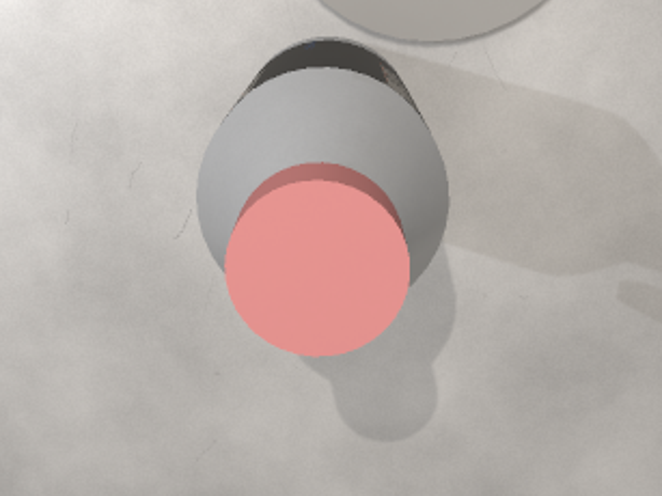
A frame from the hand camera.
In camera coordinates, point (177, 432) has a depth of 12.3 in.
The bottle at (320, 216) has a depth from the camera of 5.6 in.
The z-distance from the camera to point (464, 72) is 10.7 in.
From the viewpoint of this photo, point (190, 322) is 11.8 in away.
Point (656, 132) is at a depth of 10.9 in.
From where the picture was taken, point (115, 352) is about 11.9 in away.
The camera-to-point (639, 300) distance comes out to 11.6 in.
